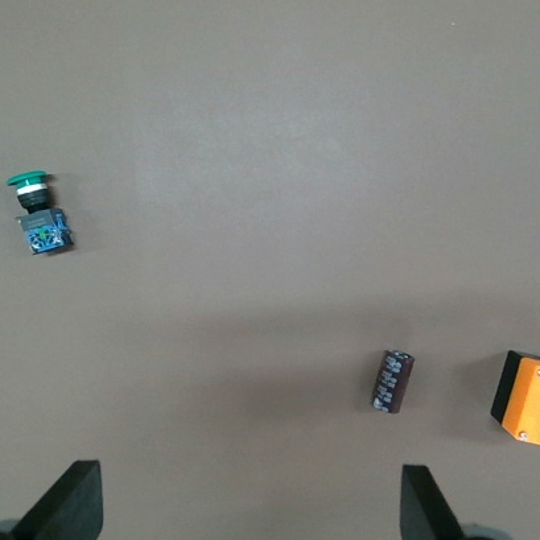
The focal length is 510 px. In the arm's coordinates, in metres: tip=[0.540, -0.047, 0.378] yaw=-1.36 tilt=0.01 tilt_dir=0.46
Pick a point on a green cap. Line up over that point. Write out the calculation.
Green cap: pixel (32, 177)
Where the gripper would land: (277, 310)
Offset right in the image ≈ -0.238 m
Offset up in the image ≈ 0.138 m
Image right, in the arm's axes = (cos(yaw), sin(yaw)) = (cos(-1.36), sin(-1.36)) = (0.209, -0.978)
Image up, in the arm's axes = (-sin(yaw), cos(yaw)) = (0.978, 0.209)
Move = offset right × image right + offset up × image up = -0.238 × (0.209, -0.978) + 0.138 × (0.978, 0.209) = (0.085, 0.262) m
Target = tip + move = (0.540, -0.047) + (0.085, 0.262) = (0.625, 0.215) m
Length of the move = √(0.085² + 0.262²) = 0.275 m
Lined up before moving (within 0.02 m)? 0.275 ≥ 0.02, so no
